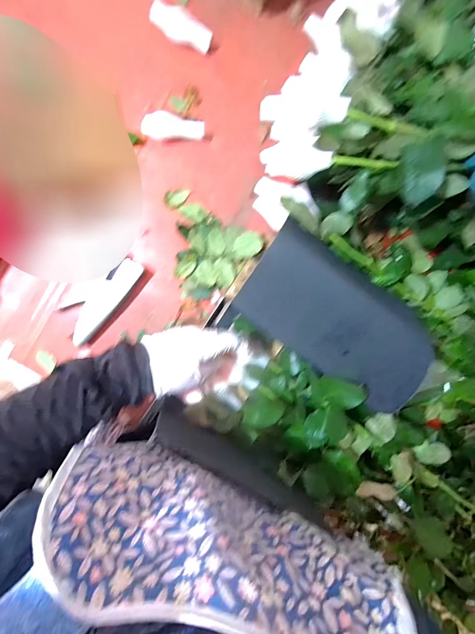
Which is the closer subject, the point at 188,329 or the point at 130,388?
the point at 130,388

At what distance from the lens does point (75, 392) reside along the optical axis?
0.297m

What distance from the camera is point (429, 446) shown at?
18.33 inches

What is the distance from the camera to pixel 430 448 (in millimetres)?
464

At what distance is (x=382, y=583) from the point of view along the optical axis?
0.220m

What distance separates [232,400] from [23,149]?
42.8 centimetres

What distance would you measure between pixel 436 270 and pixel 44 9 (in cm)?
68.8

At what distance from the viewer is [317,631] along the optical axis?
183mm

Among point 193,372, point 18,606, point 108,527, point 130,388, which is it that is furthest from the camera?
point 193,372

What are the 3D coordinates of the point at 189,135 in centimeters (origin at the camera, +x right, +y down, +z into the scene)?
(-7.0, -26.1, 44.3)

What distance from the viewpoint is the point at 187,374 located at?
1.119 feet

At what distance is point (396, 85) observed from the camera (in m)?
0.371

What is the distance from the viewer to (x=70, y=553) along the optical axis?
6.57 inches

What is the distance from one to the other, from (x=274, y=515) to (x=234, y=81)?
0.571 m

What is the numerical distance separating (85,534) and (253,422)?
0.228m

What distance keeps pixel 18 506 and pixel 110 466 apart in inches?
2.47

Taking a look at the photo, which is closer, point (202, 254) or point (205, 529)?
point (205, 529)

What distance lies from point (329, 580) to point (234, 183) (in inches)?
18.93

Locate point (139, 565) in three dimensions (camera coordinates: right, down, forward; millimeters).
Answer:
(-57, 144, 177)

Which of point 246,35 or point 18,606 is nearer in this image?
point 18,606

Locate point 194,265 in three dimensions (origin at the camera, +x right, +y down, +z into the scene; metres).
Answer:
(-0.067, -0.081, 0.477)

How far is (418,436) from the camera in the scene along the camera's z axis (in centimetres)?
44.4

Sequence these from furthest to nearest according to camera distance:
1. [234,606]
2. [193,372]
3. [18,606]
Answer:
1. [193,372]
2. [234,606]
3. [18,606]
